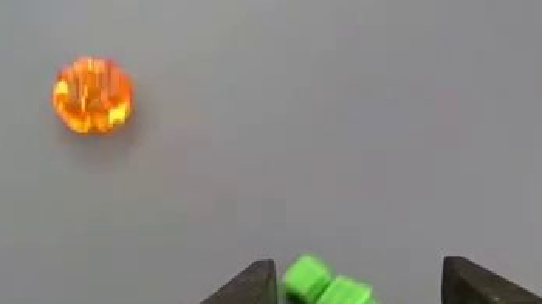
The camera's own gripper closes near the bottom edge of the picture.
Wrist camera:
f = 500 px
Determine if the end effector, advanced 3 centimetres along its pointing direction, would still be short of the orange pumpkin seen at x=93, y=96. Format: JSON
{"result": true}

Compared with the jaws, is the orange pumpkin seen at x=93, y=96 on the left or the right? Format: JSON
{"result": "left"}

